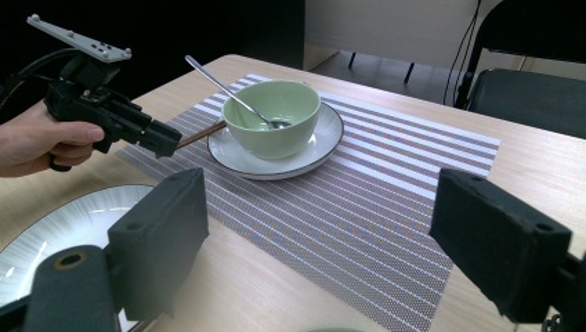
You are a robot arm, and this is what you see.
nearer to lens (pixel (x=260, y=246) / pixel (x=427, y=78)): Pixel (x=260, y=246)
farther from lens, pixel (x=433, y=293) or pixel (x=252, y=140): Pixel (x=252, y=140)
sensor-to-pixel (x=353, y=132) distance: 432 mm
